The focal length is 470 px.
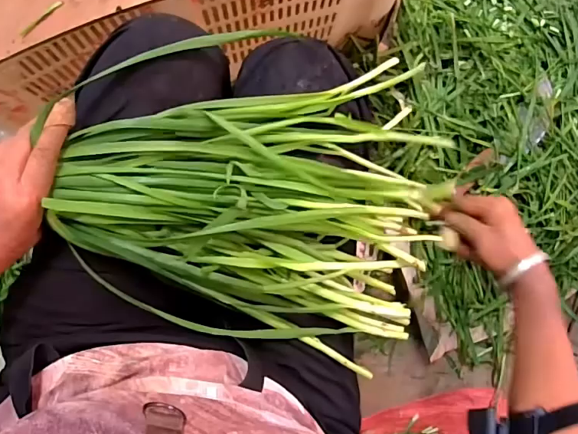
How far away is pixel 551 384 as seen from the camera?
341 millimetres

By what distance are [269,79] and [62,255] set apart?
0.225 m

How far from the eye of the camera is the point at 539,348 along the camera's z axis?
0.362 meters

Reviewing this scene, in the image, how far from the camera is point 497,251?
0.416 meters

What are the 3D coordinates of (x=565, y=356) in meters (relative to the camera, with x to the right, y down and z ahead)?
(0.244, 0.116, 0.349)

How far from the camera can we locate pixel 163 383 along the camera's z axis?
11.34 inches

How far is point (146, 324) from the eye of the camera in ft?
1.161

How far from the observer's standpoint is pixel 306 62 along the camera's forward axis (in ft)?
1.295

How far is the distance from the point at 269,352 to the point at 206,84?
22.7 centimetres

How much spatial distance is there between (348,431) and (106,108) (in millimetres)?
343

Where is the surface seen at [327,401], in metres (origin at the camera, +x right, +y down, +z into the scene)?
(0.033, 0.156, 0.376)

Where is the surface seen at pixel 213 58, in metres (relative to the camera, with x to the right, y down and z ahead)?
(-0.064, -0.136, 0.381)

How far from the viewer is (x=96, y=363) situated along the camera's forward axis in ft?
1.018

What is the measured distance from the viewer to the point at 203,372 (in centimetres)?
31.8

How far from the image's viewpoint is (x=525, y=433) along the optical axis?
330 millimetres

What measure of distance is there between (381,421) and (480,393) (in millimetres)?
192
